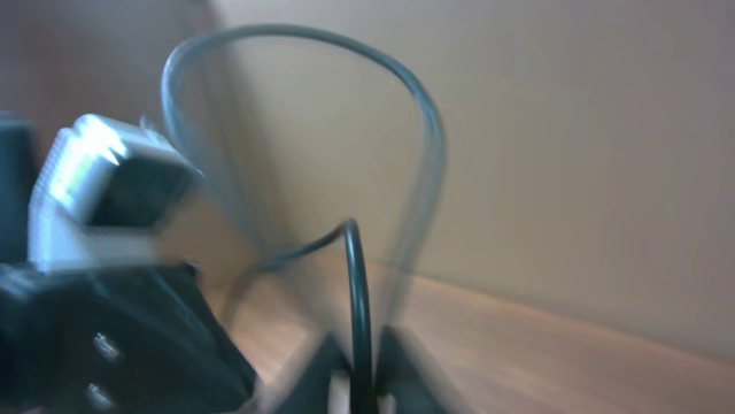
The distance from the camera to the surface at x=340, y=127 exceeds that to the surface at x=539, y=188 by 25.6cm.
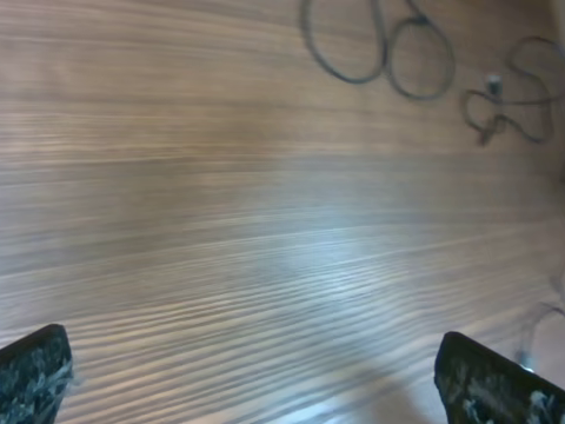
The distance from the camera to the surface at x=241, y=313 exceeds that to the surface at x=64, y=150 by 5.1cm.
